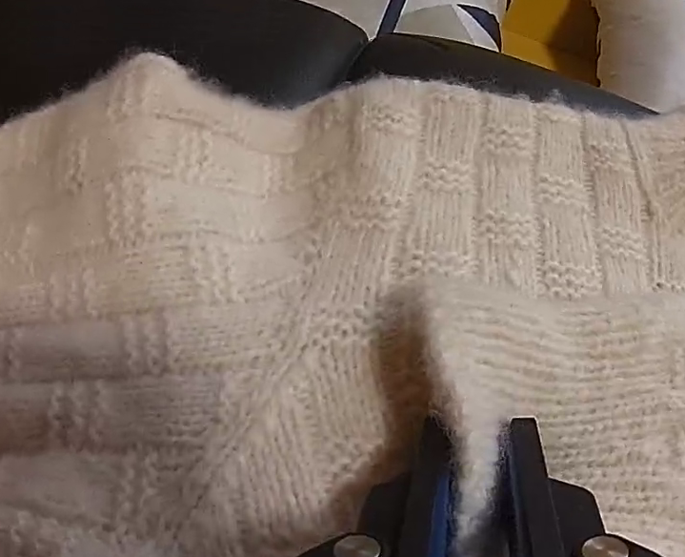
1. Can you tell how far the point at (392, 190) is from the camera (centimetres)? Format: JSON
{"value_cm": 17.0}
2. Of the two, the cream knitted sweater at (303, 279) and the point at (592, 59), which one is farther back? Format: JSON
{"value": "point at (592, 59)"}
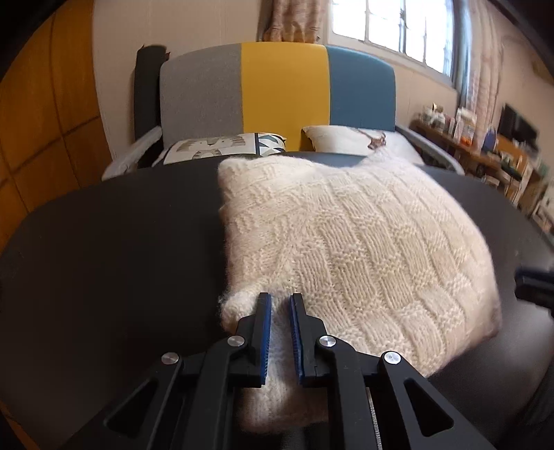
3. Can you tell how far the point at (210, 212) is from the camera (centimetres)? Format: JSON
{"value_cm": 27.8}
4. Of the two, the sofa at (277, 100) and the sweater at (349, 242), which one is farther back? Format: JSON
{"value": "sofa"}
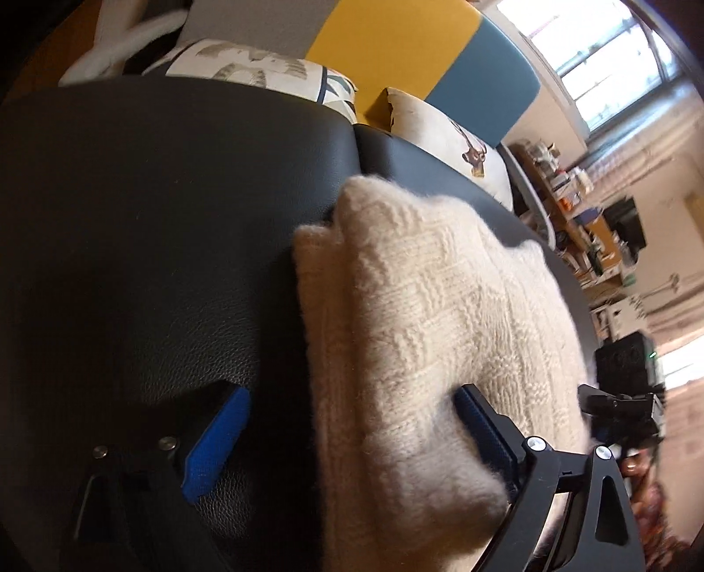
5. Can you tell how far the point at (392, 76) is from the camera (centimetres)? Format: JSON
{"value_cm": 57.6}
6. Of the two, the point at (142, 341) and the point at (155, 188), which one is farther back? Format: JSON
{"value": "point at (155, 188)"}
